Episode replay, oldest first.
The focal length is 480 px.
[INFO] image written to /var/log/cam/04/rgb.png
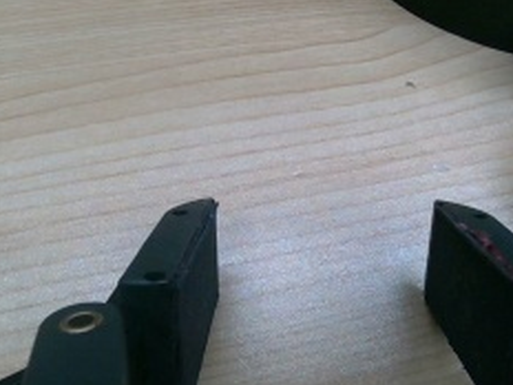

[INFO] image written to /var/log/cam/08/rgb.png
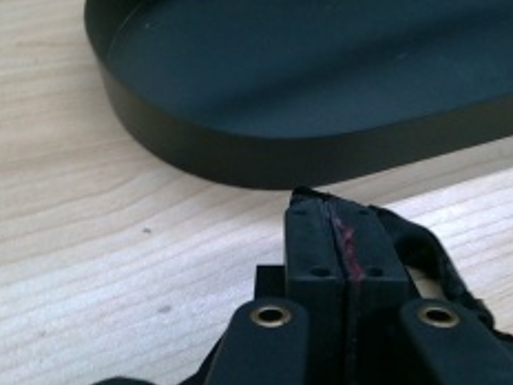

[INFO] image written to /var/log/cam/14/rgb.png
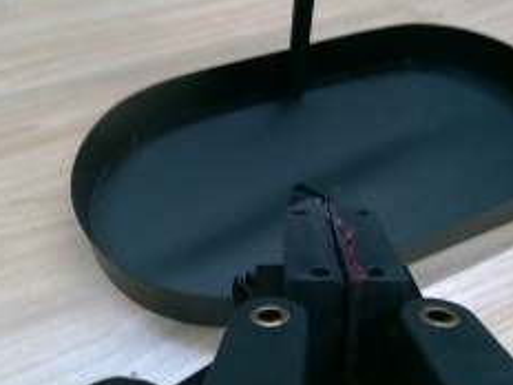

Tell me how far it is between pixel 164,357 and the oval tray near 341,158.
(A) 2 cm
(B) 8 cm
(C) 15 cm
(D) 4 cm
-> (C)
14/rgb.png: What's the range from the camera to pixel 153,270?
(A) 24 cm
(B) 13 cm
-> (A)
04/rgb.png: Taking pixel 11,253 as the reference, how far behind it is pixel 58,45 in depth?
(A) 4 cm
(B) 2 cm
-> (A)
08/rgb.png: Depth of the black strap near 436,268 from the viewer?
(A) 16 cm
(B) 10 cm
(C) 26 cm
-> (A)
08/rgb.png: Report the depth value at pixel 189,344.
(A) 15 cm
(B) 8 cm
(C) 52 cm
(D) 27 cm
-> (A)
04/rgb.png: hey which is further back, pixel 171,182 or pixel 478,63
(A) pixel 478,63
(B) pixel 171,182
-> (A)
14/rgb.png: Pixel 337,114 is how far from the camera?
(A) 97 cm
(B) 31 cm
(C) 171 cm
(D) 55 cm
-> (B)
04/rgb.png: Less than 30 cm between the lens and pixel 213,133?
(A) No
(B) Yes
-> (B)
